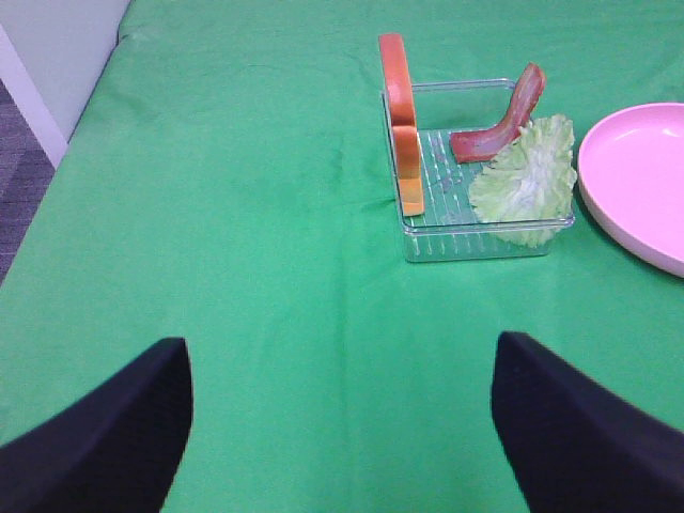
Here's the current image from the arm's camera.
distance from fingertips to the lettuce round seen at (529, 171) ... 39.3cm
